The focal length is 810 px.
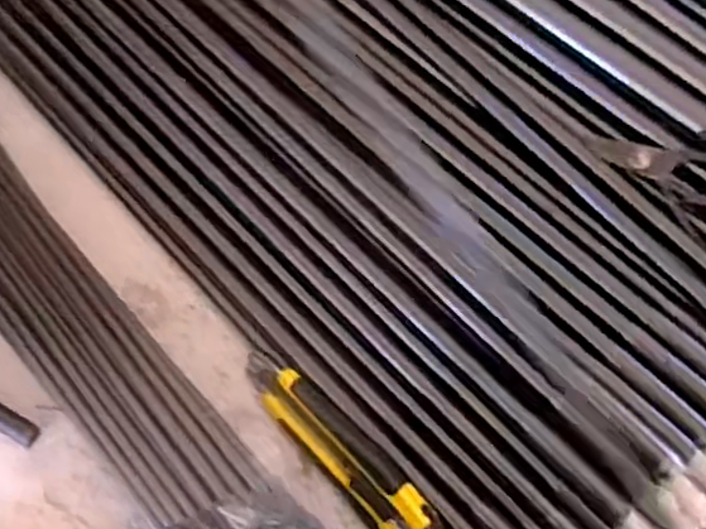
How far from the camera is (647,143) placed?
554 millimetres

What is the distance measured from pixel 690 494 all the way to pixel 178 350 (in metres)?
0.30

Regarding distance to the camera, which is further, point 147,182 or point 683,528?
point 147,182

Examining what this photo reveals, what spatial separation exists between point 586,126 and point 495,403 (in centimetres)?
20.6

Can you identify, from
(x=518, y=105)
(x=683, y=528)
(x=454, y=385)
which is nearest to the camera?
(x=683, y=528)

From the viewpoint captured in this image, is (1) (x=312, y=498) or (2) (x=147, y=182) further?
(2) (x=147, y=182)

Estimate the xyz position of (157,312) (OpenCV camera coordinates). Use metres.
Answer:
(-0.126, 0.031, 0.509)

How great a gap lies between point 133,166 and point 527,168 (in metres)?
0.27

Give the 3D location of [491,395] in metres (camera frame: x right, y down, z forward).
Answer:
(0.083, 0.080, 0.497)

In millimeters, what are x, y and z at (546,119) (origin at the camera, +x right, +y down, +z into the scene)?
(131, -99, 577)

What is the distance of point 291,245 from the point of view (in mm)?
544

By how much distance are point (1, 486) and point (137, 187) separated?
0.21 meters

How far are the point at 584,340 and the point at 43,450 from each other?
33.2cm

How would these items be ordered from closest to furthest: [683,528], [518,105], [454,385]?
[683,528], [454,385], [518,105]

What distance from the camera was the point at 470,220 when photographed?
562mm

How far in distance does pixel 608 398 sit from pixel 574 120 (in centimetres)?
19.9

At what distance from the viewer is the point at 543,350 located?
50.8cm

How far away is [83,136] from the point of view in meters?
0.55

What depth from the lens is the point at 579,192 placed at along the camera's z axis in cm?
55.4

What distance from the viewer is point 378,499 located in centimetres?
45.5

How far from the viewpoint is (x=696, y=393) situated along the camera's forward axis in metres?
0.48

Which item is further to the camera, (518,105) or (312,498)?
(518,105)

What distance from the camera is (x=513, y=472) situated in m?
0.47
